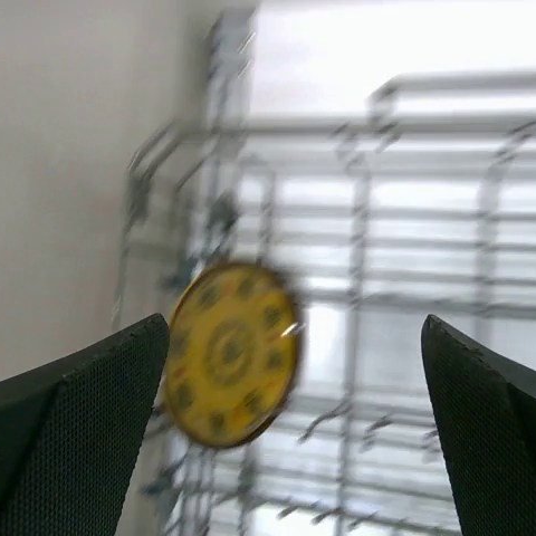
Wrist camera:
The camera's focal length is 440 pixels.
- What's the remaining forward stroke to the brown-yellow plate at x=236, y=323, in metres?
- Around 0.111m to go.
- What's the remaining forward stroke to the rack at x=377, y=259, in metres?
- Around 0.187m to go.
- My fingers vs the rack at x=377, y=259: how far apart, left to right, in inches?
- 2.7in right, more or less.
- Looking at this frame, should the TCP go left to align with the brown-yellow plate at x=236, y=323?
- yep
